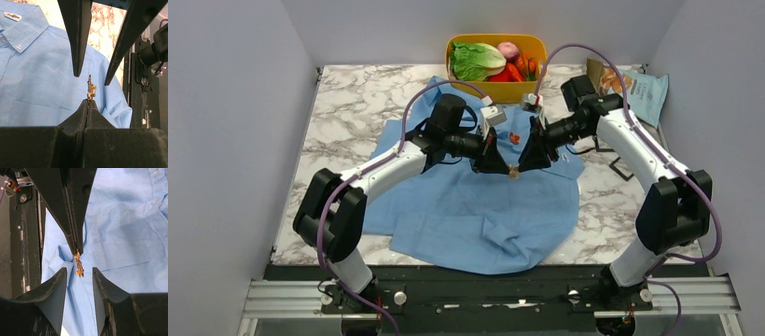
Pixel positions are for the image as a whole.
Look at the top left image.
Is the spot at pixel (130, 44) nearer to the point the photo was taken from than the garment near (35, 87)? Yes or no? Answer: yes
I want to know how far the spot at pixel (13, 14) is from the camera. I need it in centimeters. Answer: 31.7 centimeters
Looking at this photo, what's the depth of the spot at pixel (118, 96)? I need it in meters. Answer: 0.339 meters
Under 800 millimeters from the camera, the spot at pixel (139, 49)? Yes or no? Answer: yes
